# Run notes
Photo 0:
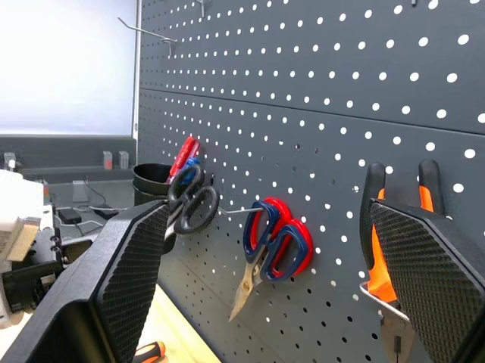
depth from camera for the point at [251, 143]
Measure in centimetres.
About 35.3cm.
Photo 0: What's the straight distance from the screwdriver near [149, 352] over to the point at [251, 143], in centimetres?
About 34.3cm.
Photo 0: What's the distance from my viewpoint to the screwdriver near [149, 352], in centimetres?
About 43.5cm.
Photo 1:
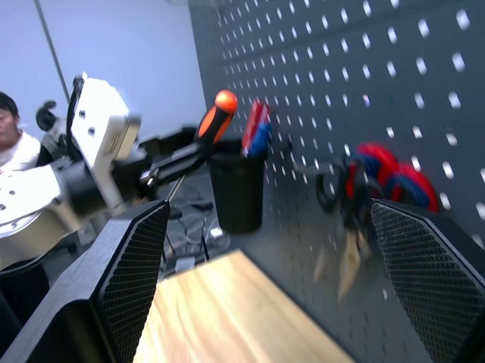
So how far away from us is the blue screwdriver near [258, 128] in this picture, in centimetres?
About 35.6cm.
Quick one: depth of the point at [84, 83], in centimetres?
About 21.4cm.
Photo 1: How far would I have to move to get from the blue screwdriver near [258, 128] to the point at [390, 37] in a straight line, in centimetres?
About 17.2cm.
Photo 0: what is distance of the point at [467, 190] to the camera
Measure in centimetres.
About 19.9cm.
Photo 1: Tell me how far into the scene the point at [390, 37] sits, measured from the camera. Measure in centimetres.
About 21.4cm.
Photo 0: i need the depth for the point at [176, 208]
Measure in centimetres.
About 37.0cm.
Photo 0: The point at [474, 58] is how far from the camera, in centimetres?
About 18.8cm.
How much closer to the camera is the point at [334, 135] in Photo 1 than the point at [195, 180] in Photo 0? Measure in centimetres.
10.5cm.
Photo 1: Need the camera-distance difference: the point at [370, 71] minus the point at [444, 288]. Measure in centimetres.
About 16.9cm.
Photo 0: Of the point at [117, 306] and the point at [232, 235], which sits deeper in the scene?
The point at [232, 235].
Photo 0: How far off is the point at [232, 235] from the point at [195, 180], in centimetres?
About 9.0cm.
